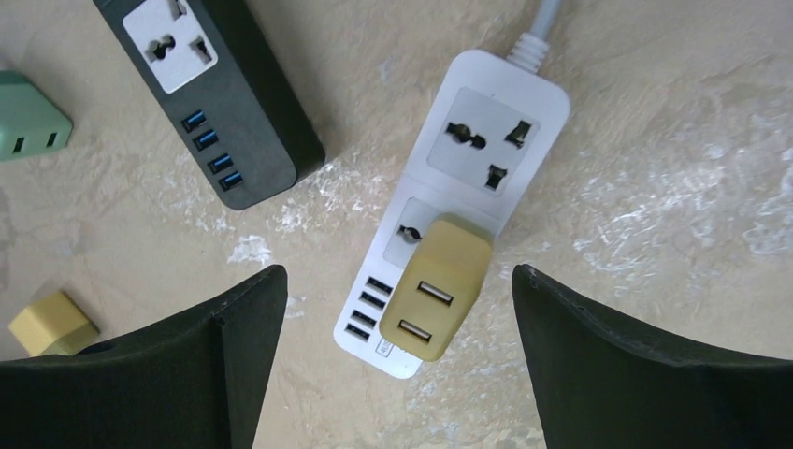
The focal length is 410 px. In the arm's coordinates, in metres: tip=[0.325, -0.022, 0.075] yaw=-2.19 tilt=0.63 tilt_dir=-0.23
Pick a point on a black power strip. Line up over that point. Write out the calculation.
Black power strip: at (194, 44)
Spot straight below the gripper: (399, 272)
Offset right in the image ≈ -0.098 m
Offset up in the image ≈ 0.084 m
Image right, in the arm's axes = (cos(yaw), sin(yaw)) = (cos(-2.19), sin(-2.19)) = (-0.580, -0.814)
Image up, in the arm's axes = (-sin(yaw), cos(yaw)) = (0.814, -0.580)
Move = offset right × image right + offset up × image up = -0.098 × (-0.580, -0.814) + 0.084 × (0.814, -0.580) = (0.125, 0.031) m
Goal = tip + move = (0.325, -0.022) + (0.125, 0.031) = (0.450, 0.009) m
Distance to move = √(0.125² + 0.031²) = 0.129 m
Lined up to begin with (within 0.02 m)? 0.129 ≥ 0.02, so no
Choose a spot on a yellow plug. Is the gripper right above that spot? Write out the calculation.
Yellow plug: at (436, 294)
Spot straight below the gripper: (399, 272)
Offset right in the image ≈ 0.015 m
Offset up in the image ≈ -0.004 m
Image right, in the arm's axes = (cos(yaw), sin(yaw)) = (cos(-2.19), sin(-2.19)) = (-0.580, -0.814)
Image up, in the arm's axes = (-sin(yaw), cos(yaw)) = (0.814, -0.580)
Move = offset right × image right + offset up × image up = 0.015 × (-0.580, -0.814) + (-0.004) × (0.814, -0.580) = (-0.012, -0.010) m
Goal = tip + move = (0.325, -0.022) + (-0.012, -0.010) = (0.313, -0.032) m
Distance to move = √((-0.012)² + (-0.010)²) = 0.016 m
Lined up (within 0.02 m)? 0.016 < 0.02, so yes
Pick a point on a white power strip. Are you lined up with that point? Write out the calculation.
White power strip: at (499, 111)
Spot straight below the gripper: (399, 272)
Offset right in the image ≈ 0.030 m
Offset up in the image ≈ 0.057 m
Image right, in the arm's axes = (cos(yaw), sin(yaw)) = (cos(-2.19), sin(-2.19)) = (-0.580, -0.814)
Image up, in the arm's axes = (-sin(yaw), cos(yaw)) = (0.814, -0.580)
Move = offset right × image right + offset up × image up = 0.030 × (-0.580, -0.814) + 0.057 × (0.814, -0.580) = (0.029, -0.057) m
Goal = tip + move = (0.325, -0.022) + (0.029, -0.057) = (0.354, -0.079) m
Distance to move = √(0.029² + (-0.057)²) = 0.064 m
Lined up (within 0.02 m)? 0.064 ≥ 0.02, so no
